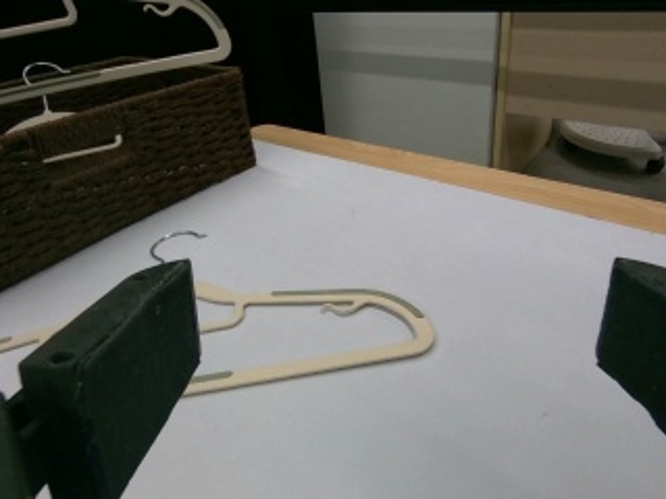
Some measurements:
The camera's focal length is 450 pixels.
Of the two, the surface at 252,414 and the surface at 257,213, the one nearest the camera is the surface at 252,414.
The surface at 188,312 lies at roughly 93 millimetres from the camera.
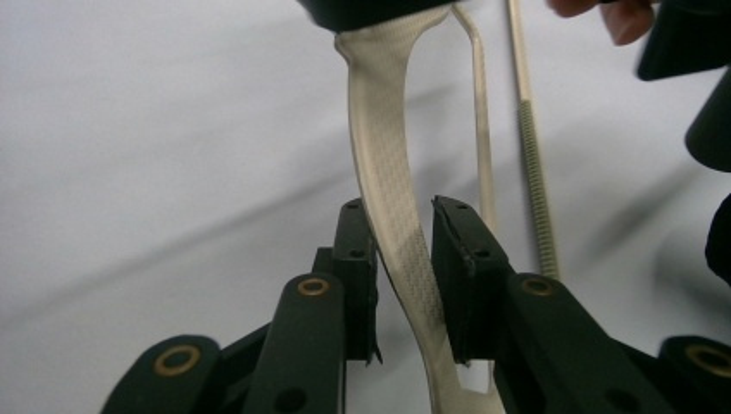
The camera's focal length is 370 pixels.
The surface at 430,181 lies at roughly 165 millimetres from the camera.
